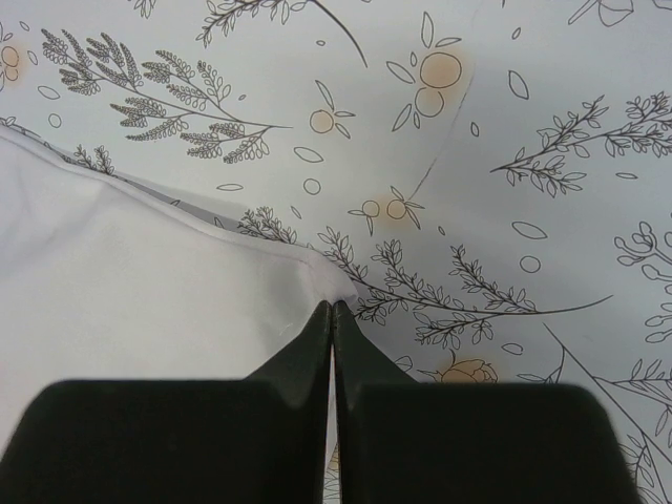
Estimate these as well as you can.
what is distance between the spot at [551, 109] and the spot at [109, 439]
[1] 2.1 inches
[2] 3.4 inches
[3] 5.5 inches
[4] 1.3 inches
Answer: [3]
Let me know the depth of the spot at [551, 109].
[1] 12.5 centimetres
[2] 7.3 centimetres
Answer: [1]
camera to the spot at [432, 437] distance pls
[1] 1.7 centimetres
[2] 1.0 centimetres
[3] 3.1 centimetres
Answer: [3]
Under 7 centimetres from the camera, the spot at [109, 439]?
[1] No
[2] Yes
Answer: [2]
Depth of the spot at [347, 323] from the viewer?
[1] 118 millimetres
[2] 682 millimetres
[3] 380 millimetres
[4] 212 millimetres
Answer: [1]
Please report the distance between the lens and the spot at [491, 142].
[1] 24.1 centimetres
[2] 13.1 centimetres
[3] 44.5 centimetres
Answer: [2]
